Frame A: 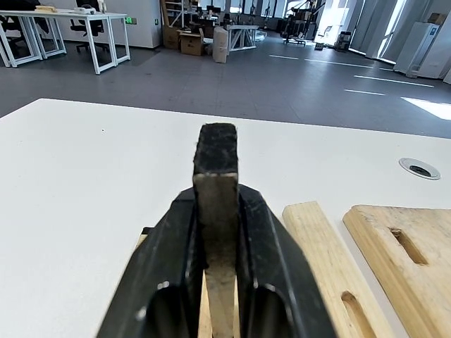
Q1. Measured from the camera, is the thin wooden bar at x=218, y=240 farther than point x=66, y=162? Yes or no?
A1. No.

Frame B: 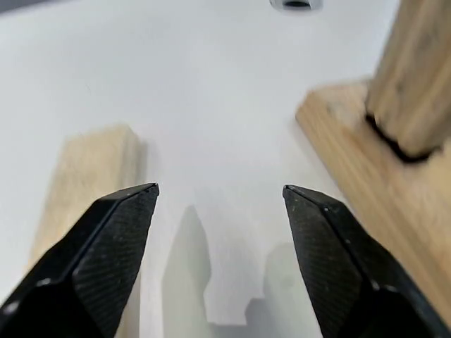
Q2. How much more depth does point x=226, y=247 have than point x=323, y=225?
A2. Approx. 5.1 cm.

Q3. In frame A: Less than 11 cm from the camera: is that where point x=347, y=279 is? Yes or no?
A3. No.

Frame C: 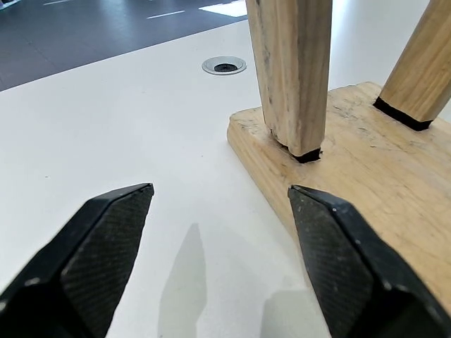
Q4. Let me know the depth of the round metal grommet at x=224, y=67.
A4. Approx. 28.0 cm.

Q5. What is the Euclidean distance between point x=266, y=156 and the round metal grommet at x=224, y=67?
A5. Approx. 19.8 cm.

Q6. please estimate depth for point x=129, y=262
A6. Approx. 7.8 cm.

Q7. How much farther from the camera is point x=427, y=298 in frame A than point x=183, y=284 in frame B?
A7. 3.6 cm.

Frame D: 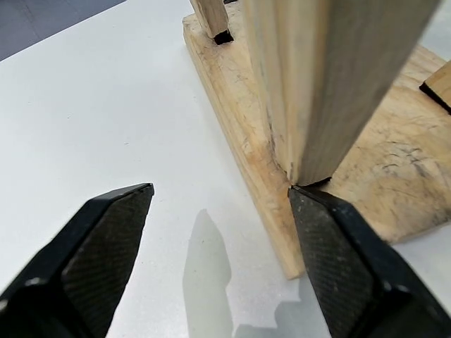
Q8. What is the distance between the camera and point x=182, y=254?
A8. Approx. 12.2 cm.

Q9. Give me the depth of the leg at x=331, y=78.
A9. Approx. 5.1 cm.

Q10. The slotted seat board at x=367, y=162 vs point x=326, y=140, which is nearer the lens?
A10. Point x=326, y=140.

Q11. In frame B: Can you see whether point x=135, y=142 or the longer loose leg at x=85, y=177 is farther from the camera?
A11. Point x=135, y=142.

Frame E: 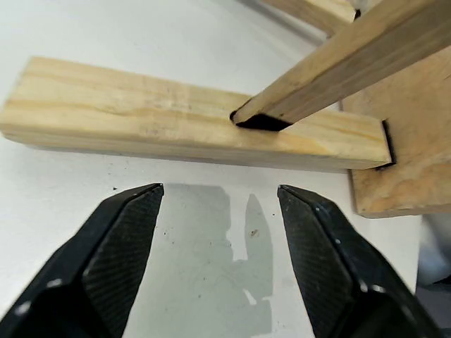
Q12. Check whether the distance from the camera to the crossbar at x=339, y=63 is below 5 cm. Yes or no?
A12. No.

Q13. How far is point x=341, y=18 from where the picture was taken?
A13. Approx. 18.9 cm.

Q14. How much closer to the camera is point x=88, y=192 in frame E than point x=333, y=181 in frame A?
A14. 17.6 cm.

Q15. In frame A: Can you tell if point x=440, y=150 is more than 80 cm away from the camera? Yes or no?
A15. No.

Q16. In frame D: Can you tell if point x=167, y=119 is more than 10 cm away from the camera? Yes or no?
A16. Yes.

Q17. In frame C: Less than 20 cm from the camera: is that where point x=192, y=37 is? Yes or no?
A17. No.

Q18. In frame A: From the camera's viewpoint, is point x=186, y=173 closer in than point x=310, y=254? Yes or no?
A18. No.

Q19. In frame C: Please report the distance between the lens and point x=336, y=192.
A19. Approx. 11.2 cm.

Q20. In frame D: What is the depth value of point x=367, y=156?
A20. Approx. 10.8 cm.

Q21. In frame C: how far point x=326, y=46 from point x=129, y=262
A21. Approx. 11.8 cm.

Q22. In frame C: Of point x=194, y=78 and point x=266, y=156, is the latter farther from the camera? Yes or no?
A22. No.

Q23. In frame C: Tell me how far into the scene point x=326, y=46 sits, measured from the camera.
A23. Approx. 9.1 cm.

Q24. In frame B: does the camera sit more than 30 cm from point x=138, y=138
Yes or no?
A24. No.

